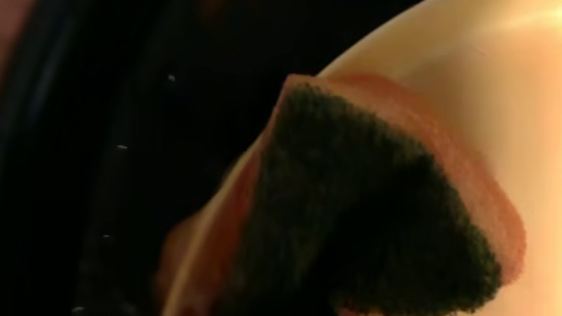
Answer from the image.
The distance from the camera to the spot at (522,129) is 11.8 cm.
Seen from the camera, the spot at (422,83) lies at a depth of 11.3 cm.
Measured in 3D, the distance from the spot at (154,38) to the spot at (507,150) is 8.7 cm.
